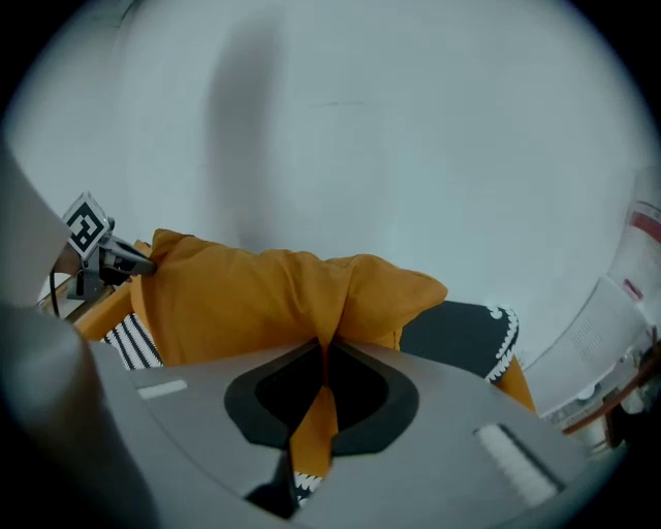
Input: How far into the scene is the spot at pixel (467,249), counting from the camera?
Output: Approximately 24.4cm
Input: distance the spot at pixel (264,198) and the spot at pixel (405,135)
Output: Approximately 28.8cm
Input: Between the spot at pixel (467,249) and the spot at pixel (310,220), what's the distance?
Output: Approximately 31.7cm
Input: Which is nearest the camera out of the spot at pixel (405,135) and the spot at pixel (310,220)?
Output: The spot at pixel (405,135)
